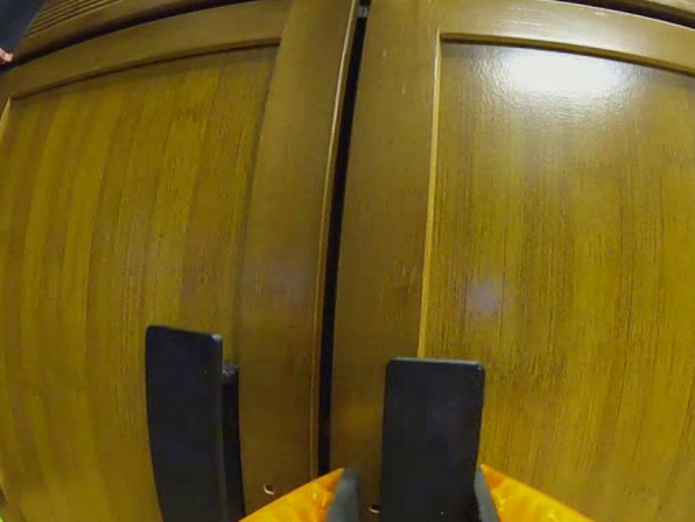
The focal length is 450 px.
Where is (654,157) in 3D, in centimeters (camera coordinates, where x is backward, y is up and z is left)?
(-14.0, 4.9, -12.2)

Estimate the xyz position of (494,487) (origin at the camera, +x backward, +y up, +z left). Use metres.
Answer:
(-0.111, -0.078, -0.043)

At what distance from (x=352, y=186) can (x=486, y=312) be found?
0.239ft

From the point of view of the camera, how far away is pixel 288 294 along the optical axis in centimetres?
16.7

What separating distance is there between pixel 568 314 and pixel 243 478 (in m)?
0.15

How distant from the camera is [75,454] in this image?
18.6 centimetres

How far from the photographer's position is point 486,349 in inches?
5.87

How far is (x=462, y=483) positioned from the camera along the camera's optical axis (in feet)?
0.37

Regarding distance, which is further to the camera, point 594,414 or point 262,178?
point 262,178

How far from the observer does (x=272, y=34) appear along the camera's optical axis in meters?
0.18

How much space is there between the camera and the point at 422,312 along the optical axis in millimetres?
154

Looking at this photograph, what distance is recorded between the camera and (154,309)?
179 mm

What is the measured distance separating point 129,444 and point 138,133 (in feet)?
0.56

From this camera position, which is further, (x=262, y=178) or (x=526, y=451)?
(x=262, y=178)

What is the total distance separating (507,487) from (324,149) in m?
0.15

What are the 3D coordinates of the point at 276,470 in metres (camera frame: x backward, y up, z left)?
(-0.162, -0.098, 0.032)

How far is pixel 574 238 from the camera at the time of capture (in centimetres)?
14.5

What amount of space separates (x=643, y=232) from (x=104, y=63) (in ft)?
0.95

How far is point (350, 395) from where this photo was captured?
15.6cm

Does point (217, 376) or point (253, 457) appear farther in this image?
point (253, 457)

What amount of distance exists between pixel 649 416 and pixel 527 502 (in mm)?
77
